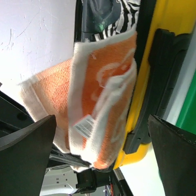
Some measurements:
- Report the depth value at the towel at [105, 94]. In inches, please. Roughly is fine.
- Around 5 inches.
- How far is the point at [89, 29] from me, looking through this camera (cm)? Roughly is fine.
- 54 centimeters.
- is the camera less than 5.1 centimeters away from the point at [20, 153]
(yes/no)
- no
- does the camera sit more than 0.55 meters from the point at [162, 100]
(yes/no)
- no
